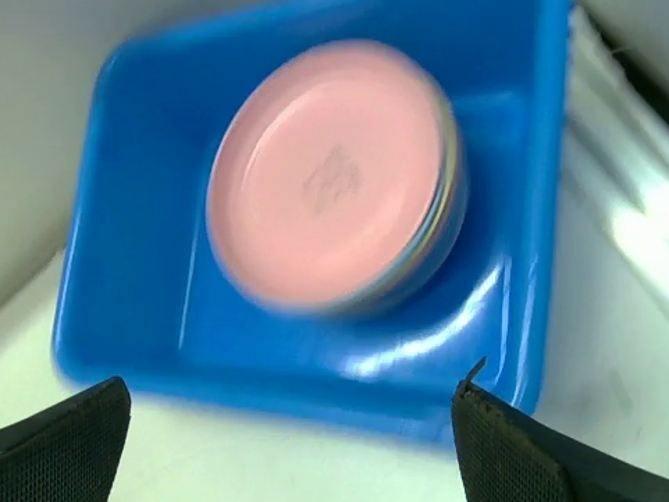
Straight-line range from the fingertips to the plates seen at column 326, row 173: 0.309 meters.
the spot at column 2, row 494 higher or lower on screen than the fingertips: Lower.
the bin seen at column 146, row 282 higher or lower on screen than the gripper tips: Higher.
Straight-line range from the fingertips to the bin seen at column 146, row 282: 0.413 meters.
